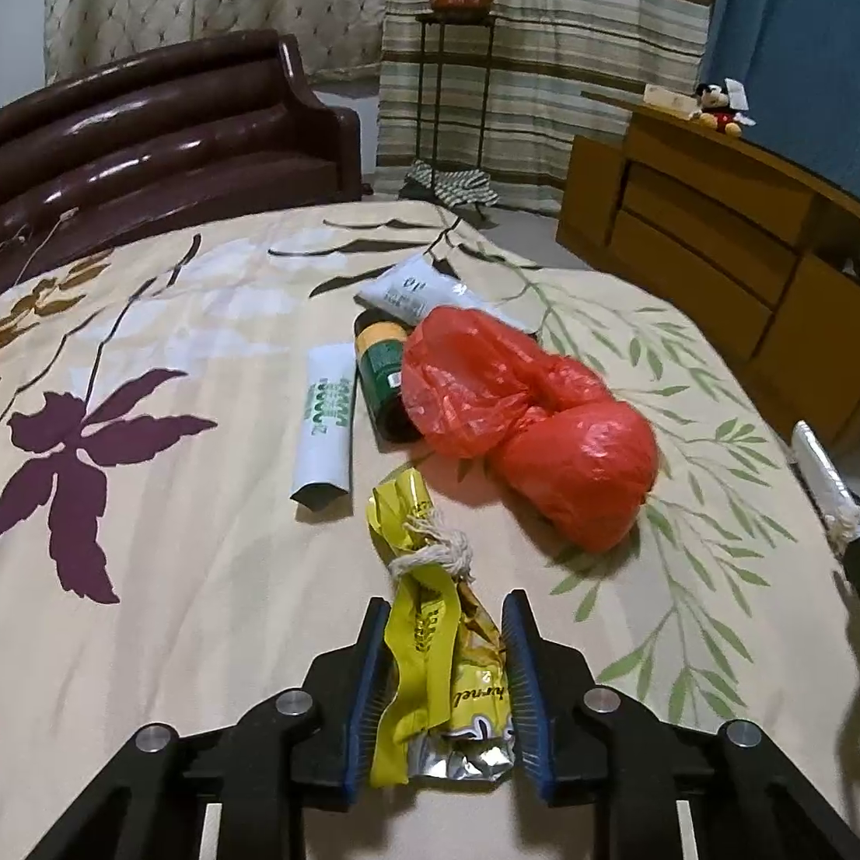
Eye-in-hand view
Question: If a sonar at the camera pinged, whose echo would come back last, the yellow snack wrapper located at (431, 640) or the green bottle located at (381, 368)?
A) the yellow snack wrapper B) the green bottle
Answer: B) the green bottle

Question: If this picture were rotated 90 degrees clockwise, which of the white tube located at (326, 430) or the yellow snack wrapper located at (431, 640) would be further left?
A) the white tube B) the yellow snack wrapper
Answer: B) the yellow snack wrapper

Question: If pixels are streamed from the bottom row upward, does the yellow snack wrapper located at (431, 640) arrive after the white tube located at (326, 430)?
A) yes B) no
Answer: B) no

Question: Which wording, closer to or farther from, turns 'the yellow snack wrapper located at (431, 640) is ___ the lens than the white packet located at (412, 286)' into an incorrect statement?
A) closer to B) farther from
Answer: B) farther from

